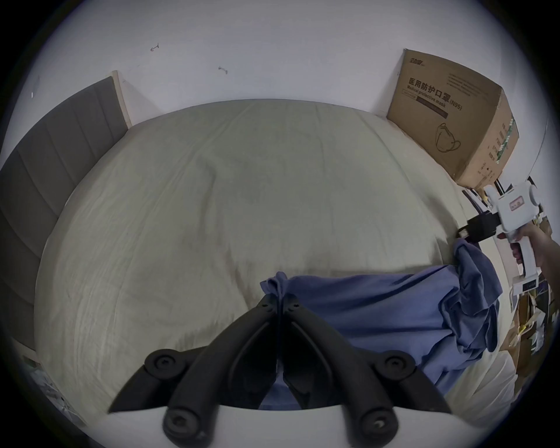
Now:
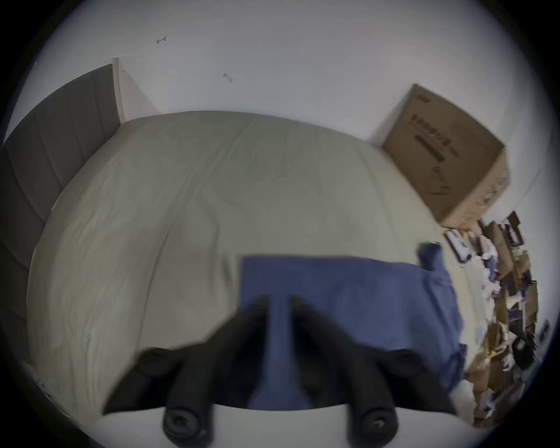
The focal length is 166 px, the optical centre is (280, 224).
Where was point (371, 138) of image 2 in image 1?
[373, 109]
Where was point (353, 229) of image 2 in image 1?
[358, 170]
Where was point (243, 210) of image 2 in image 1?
[243, 159]
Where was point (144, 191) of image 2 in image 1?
[153, 162]
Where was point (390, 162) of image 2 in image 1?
[396, 127]
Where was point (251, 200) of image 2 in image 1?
[250, 152]
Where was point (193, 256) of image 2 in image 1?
[192, 197]
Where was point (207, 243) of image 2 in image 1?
[206, 186]
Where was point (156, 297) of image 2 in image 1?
[152, 237]
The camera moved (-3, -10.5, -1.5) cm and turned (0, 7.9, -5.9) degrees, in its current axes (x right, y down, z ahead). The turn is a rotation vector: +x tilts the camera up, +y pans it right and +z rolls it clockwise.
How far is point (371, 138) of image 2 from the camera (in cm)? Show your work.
Match in image 1: (373, 109)
Lens distortion: too large to triangulate
Estimated depth ≈ 80.1 cm
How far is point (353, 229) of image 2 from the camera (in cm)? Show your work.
Match in image 1: (358, 170)
Lens distortion: too large to triangulate
Estimated depth ≈ 33.0 cm
